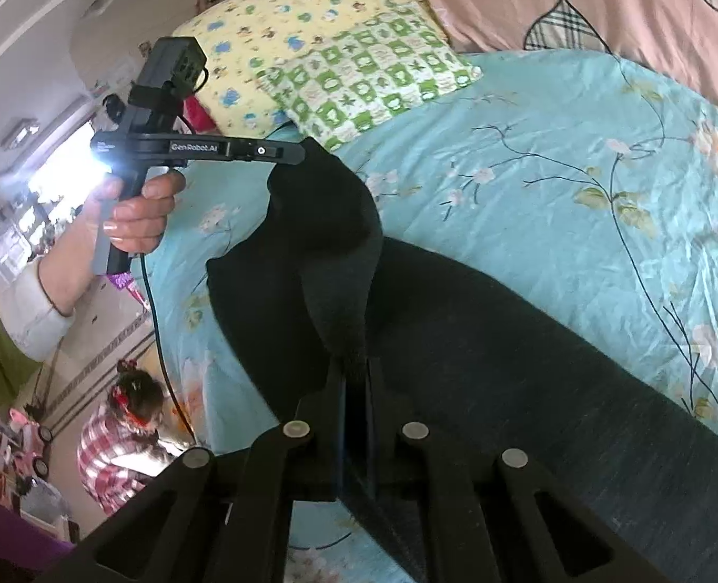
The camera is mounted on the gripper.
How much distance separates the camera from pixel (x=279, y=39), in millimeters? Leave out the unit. 453
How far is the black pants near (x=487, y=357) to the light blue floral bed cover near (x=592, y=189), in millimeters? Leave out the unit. 200
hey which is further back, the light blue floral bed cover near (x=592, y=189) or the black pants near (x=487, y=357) light blue floral bed cover
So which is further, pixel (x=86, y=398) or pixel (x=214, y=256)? pixel (x=86, y=398)
